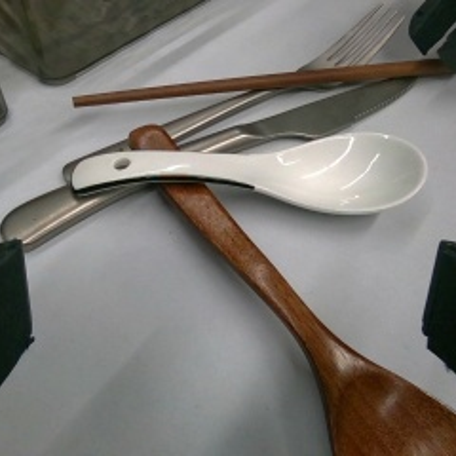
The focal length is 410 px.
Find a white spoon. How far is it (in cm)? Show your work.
Pixel: (354, 173)
Opposite edges: (73, 173), (426, 173)
Apparent span = 426 - 73 = 353 px
Actual span ~ 13.2 cm
Depth = focal length * actual span / apparent span = 410 * 13.2 / 353 = 15.3 cm
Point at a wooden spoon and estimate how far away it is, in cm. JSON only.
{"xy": [386, 420], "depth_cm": 10.5}
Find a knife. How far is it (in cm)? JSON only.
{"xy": [54, 211], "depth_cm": 15.4}
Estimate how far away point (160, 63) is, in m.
0.22
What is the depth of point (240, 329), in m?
0.14
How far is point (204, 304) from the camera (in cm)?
14.0
